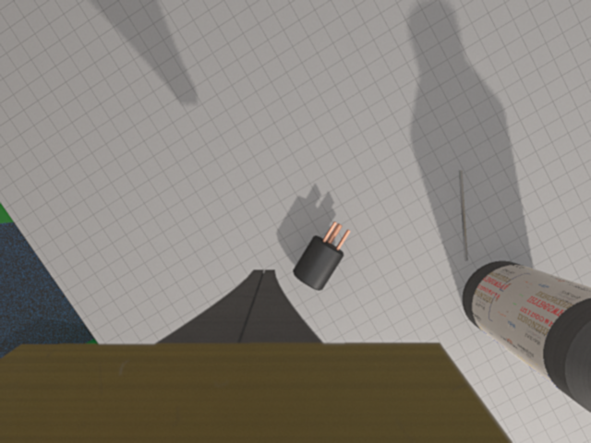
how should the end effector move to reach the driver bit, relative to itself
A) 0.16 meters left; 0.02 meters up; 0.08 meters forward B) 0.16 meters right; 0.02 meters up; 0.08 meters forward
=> B
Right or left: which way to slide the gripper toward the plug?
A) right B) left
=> A
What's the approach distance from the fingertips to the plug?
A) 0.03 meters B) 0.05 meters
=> B
